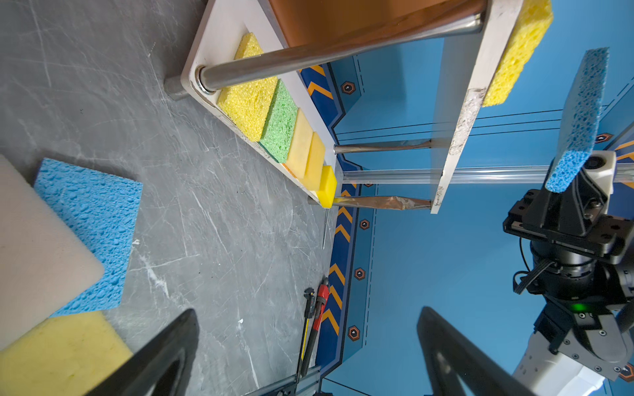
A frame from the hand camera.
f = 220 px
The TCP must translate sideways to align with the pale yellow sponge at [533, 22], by 0.142 m to the right.
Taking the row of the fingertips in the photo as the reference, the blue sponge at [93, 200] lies above it.
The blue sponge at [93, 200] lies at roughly 0.211 m from the camera.
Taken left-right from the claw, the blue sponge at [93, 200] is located 0.202 m to the left.
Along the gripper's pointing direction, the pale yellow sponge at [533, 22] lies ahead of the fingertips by 0.104 m.
